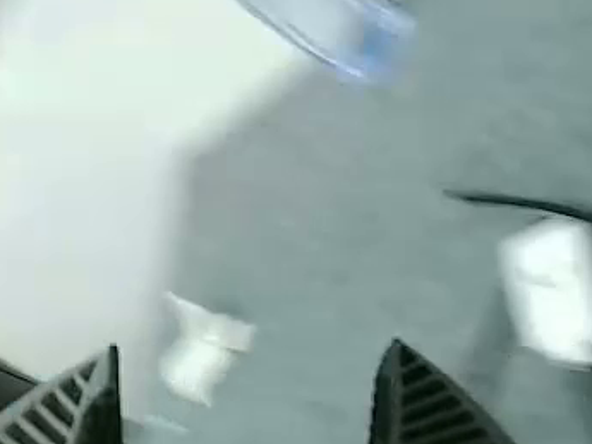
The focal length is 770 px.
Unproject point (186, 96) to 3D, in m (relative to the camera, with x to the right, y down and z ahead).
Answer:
(-0.098, -0.112, 0.688)

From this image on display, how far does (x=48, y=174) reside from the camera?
0.786 metres

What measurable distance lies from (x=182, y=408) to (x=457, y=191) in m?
0.243

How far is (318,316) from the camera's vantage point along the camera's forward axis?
0.461 meters

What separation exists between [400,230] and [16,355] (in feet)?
2.680

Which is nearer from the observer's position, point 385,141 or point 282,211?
point 385,141

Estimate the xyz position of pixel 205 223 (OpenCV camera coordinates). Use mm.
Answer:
(-75, 1, 634)

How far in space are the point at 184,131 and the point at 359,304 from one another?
13.50 inches

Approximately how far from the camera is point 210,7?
2.016 ft

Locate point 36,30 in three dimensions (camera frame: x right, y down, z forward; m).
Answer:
(-0.223, -0.167, 0.651)

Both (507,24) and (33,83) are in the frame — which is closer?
(507,24)

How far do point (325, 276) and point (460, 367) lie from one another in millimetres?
129

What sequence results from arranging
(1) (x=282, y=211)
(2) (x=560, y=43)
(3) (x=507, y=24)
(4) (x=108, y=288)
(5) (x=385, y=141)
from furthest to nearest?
(4) (x=108, y=288)
(1) (x=282, y=211)
(5) (x=385, y=141)
(3) (x=507, y=24)
(2) (x=560, y=43)

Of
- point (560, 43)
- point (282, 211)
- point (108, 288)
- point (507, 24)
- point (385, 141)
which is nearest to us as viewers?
point (560, 43)

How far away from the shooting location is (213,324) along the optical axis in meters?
0.544

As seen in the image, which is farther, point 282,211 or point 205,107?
point 205,107

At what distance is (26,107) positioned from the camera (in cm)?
72.0

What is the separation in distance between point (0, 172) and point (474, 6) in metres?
0.522

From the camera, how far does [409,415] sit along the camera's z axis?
10.8 centimetres

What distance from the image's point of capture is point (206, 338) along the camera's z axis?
0.541m

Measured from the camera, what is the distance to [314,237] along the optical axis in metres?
0.502

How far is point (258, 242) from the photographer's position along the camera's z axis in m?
0.555

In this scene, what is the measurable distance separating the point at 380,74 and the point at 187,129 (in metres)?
0.241
